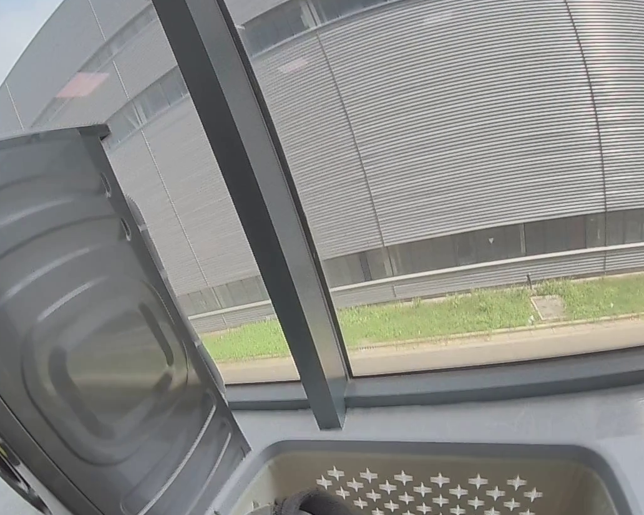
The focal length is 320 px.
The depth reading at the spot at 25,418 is 0.253 m.
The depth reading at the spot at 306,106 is 0.650 m.
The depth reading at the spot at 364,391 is 0.815 m.
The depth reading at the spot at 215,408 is 0.596 m.
